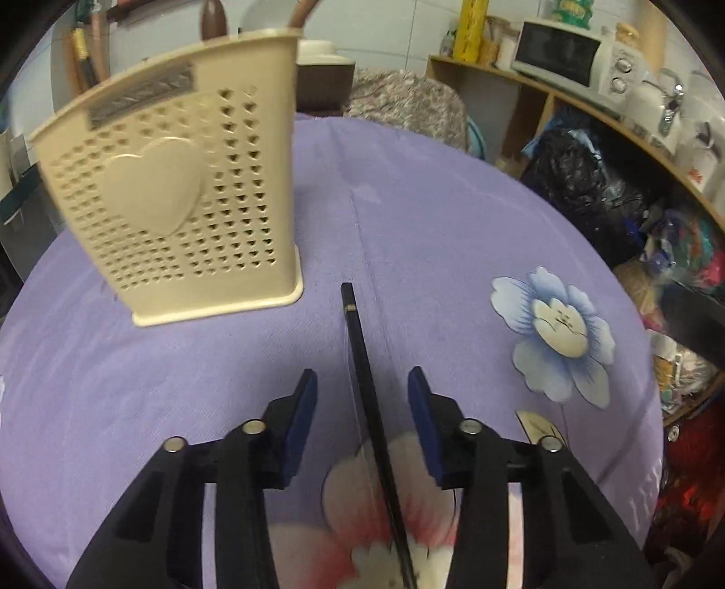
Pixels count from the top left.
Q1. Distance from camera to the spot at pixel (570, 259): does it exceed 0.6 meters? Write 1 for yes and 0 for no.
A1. 0

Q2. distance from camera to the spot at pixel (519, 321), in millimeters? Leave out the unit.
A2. 185

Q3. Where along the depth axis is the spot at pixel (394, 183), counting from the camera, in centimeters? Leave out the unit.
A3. 28.7

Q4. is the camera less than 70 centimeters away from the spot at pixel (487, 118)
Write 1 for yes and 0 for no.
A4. 0

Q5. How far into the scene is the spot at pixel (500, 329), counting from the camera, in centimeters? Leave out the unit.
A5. 18.0

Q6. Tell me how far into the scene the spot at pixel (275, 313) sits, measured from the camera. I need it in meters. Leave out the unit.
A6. 0.171

